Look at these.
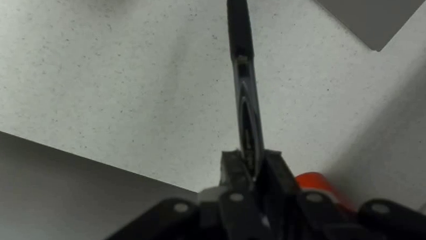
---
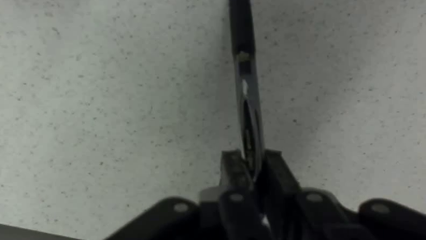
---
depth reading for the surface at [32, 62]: 21.5 centimetres
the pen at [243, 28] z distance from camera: 20.1 centimetres
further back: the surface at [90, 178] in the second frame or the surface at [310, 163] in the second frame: the surface at [310, 163] in the second frame
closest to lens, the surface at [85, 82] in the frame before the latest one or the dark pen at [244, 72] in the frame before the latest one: the dark pen at [244, 72] in the frame before the latest one
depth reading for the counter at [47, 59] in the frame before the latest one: 34.3 centimetres
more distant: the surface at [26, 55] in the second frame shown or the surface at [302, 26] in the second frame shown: the surface at [302, 26] in the second frame shown
